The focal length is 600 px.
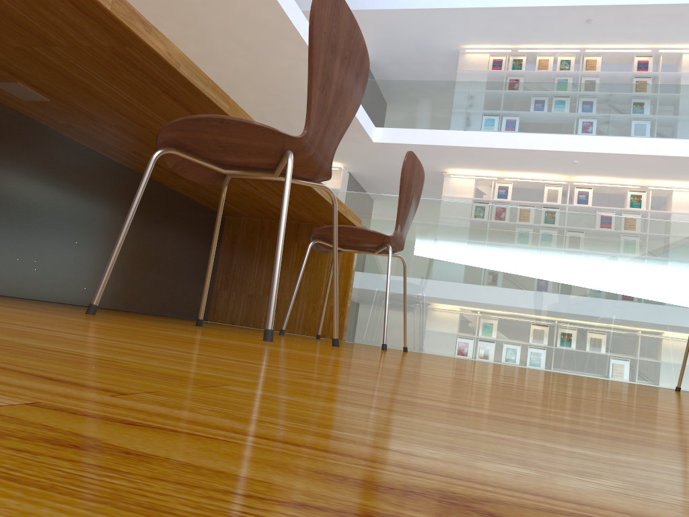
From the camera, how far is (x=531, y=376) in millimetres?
1194

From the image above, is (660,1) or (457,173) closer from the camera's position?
(660,1)

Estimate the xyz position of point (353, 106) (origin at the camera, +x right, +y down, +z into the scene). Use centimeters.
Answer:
(2, -35, 138)

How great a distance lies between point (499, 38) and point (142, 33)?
28.6 ft

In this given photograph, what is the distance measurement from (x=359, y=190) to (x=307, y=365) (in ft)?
34.1

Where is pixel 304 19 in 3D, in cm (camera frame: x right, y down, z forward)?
(-41, -244, 608)

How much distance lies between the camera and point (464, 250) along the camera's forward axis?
9.63 ft

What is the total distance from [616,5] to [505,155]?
2.36 meters

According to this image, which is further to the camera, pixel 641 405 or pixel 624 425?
pixel 641 405

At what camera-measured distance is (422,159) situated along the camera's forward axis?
8806 millimetres

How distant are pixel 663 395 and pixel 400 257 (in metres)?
1.21

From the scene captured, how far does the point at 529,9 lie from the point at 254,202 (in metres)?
6.96

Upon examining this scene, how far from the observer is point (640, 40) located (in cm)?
852

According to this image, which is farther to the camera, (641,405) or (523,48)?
(523,48)

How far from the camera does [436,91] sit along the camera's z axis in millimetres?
8352

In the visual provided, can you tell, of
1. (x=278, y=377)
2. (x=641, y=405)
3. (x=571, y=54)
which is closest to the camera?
(x=278, y=377)

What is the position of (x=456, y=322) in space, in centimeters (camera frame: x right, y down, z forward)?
(54, 31, 289)

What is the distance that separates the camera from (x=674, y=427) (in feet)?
1.22

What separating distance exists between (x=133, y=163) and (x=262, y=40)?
14.5ft

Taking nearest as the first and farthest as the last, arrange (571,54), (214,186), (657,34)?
(214,186) < (657,34) < (571,54)

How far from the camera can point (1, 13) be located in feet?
3.88

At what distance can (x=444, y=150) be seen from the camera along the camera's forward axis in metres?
8.28

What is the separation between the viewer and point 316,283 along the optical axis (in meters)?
2.94
